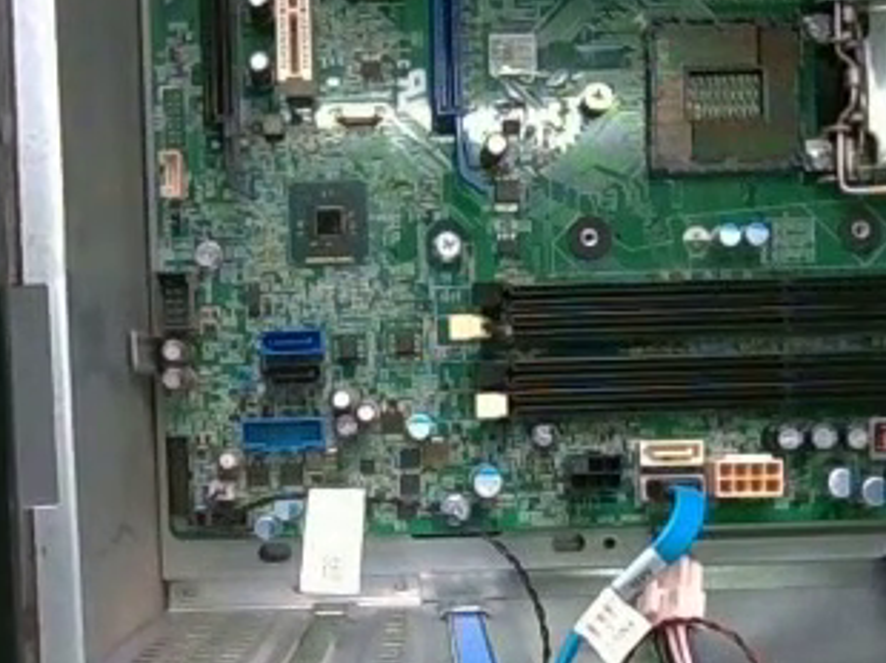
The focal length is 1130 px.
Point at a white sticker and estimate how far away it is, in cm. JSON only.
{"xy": [332, 510], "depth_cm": 25.7}
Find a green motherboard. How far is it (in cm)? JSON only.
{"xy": [490, 81], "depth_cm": 31.0}
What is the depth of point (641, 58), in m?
0.309
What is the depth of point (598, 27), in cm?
30.8
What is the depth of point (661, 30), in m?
0.307
